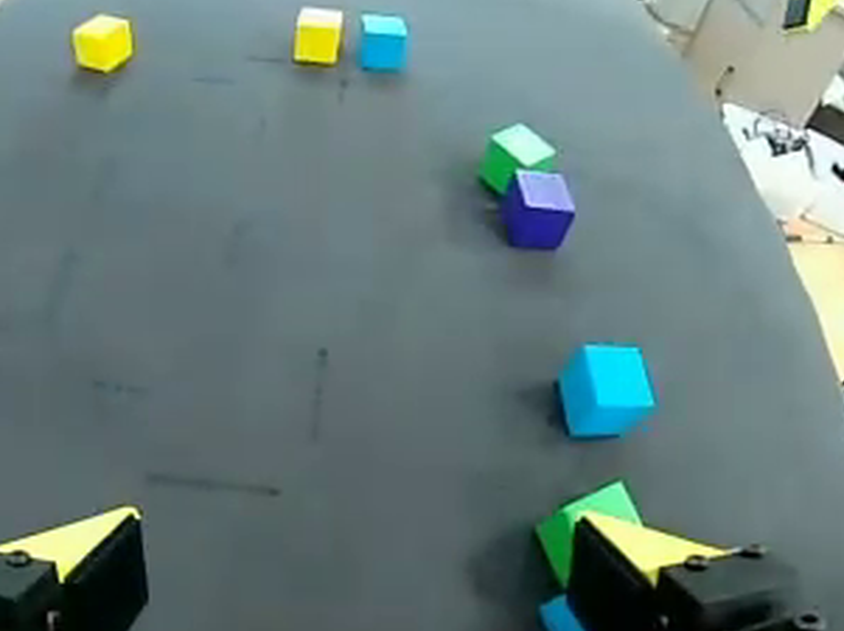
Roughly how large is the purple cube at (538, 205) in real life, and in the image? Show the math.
Physical size ~ 4.1 cm
Edge pixels: (538, 172), (538, 248)
Size in pixels = 248 - 172 = 76 px
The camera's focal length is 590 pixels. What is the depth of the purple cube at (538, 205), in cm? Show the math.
Distance = focal length * physical size / size in pixels = 590 * 4.1 / 76 = 31.8 cm
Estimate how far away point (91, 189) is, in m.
0.31
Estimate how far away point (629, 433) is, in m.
0.25
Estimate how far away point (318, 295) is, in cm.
28.1
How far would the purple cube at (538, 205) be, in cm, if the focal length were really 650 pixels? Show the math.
Distance = focal length * physical size / size in pixels = 650 * 4.1 / 76 = 35.1 cm
